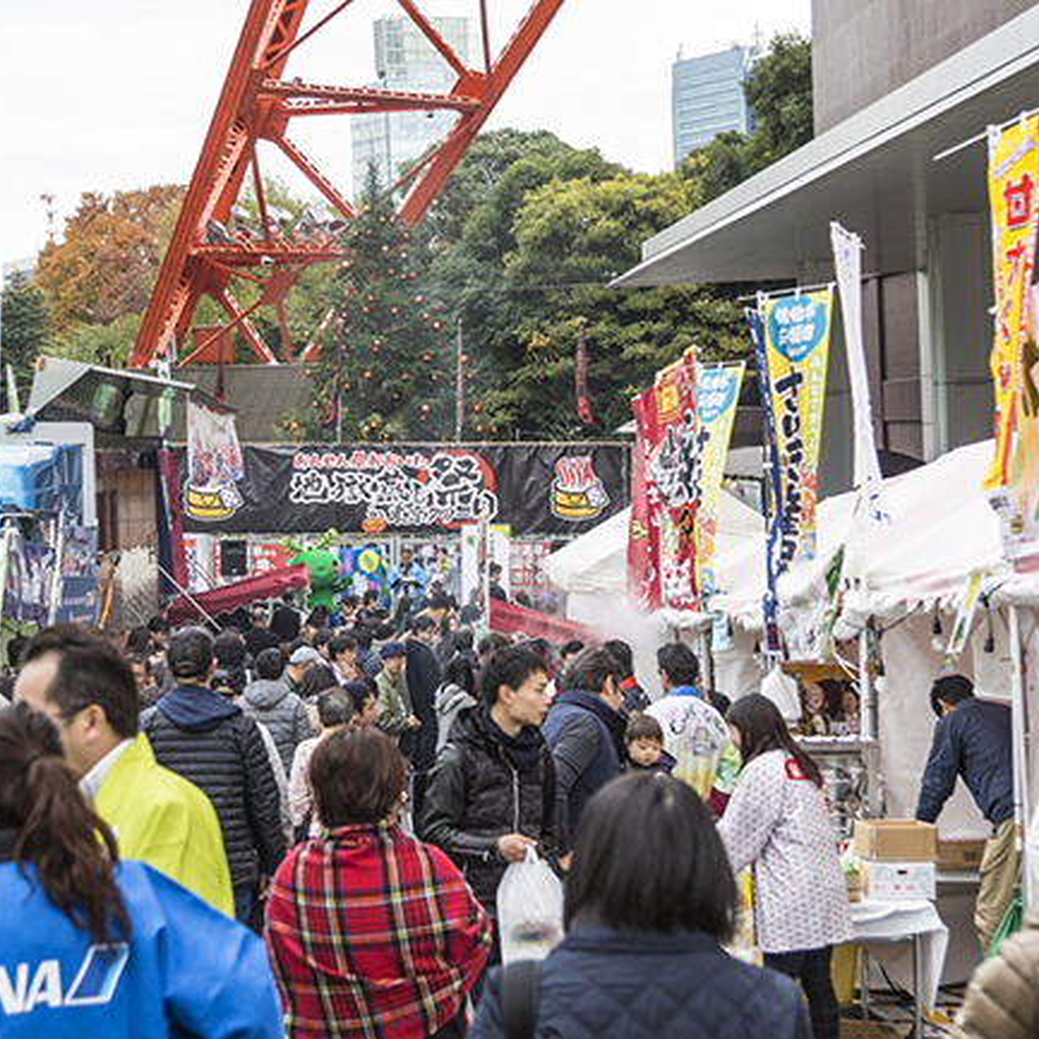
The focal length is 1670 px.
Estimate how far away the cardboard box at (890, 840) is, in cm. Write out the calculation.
Opposite edges: (853, 840), (937, 841)
Actual size ≈ 37.0 cm
Size in the image = √((937 − 853)² + (841 − 840)²) = 84 px
Depth = focal length × actual size ÷ size in the image = 1670 × 37.0 ÷ 84 = 735.6 cm
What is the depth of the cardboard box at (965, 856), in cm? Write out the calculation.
Opposite edges: (937, 853), (983, 853)
Actual size ≈ 24.0 cm
Size in the image = 983 − 937 = 46 px
Depth = focal length × actual size ÷ size in the image = 1670 × 24.0 ÷ 46 = 871.3 cm
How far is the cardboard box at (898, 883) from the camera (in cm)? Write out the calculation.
Opposite edges: (864, 878), (936, 878)
Actual size ≈ 31.6 cm
Size in the image = 936 − 864 = 72 px
Depth = focal length × actual size ÷ size in the image = 1670 × 31.6 ÷ 72 = 732.9 cm
